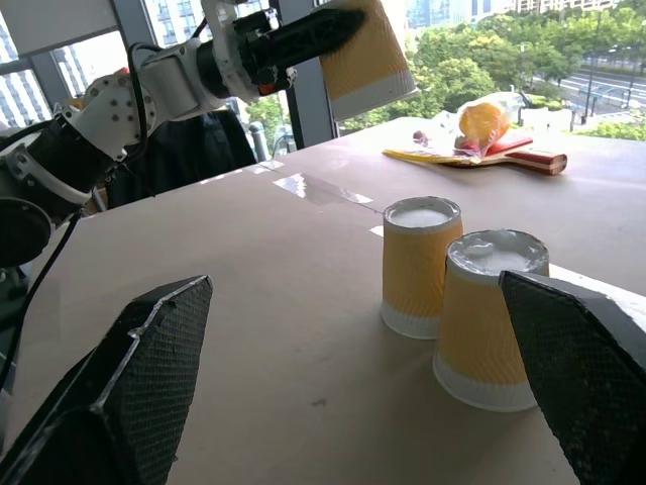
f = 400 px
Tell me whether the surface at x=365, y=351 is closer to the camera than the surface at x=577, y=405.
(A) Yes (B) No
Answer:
(B)
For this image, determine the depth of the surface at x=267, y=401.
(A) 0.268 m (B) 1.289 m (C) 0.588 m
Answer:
(A)
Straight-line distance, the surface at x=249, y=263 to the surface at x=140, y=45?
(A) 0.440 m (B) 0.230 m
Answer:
(B)
